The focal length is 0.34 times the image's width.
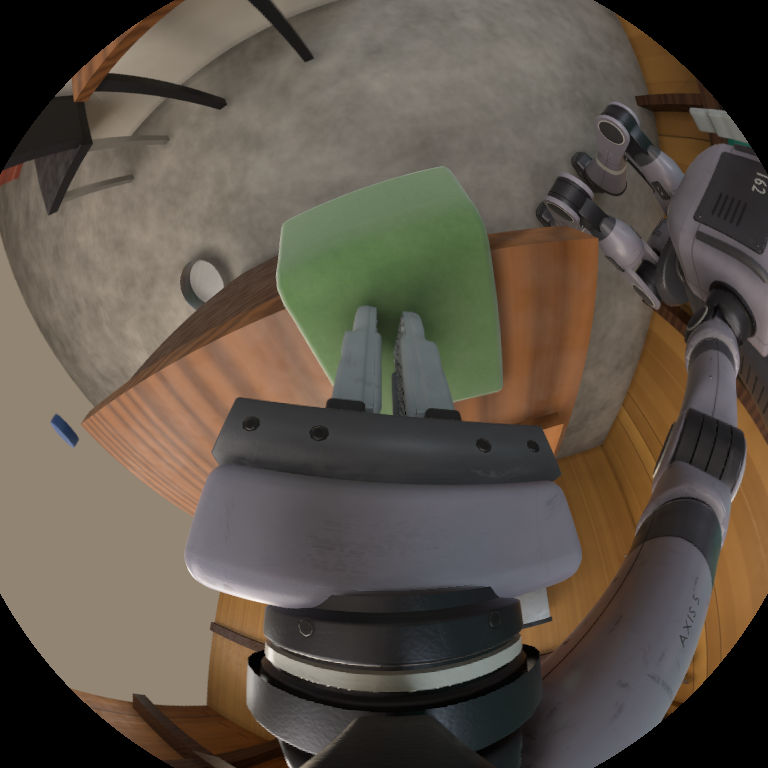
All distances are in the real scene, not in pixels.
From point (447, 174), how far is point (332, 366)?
14.3 centimetres

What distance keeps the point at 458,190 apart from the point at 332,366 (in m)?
0.13

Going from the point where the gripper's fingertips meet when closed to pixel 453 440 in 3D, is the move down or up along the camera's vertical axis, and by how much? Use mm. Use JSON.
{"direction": "down", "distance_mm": 46}

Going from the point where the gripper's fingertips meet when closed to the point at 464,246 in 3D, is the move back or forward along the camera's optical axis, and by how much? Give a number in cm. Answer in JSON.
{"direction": "back", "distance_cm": 3.5}

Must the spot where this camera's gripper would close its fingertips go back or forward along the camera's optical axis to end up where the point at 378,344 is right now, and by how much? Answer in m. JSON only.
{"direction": "back", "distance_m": 0.037}

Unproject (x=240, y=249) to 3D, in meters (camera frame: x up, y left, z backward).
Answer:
(0.551, 0.588, -0.873)

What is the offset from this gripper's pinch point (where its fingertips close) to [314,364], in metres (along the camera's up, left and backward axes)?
(-0.017, 0.051, -0.034)

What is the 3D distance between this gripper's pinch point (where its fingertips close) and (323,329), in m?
0.04

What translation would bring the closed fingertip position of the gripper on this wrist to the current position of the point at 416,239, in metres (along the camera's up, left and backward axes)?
(0.040, -0.015, 0.034)

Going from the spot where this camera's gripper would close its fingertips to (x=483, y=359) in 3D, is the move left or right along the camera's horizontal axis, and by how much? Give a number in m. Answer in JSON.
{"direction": "right", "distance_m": 0.064}

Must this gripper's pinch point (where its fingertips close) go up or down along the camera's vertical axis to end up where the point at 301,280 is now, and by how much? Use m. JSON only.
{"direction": "up", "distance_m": 0.025}

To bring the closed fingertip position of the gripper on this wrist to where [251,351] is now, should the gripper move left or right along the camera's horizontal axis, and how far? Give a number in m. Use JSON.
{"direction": "left", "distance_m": 0.099}

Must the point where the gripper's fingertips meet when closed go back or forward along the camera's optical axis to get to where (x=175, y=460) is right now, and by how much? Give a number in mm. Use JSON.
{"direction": "forward", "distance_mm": 162}

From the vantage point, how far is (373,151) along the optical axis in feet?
2.12

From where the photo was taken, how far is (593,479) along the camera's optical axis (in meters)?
1.62

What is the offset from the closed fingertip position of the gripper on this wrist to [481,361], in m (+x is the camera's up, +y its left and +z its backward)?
(-0.017, -0.063, -0.014)

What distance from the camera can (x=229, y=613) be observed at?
1.56 meters

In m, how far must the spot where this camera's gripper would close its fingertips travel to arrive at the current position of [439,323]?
0.03

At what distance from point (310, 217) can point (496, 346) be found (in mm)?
144

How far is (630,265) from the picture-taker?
1.363ft
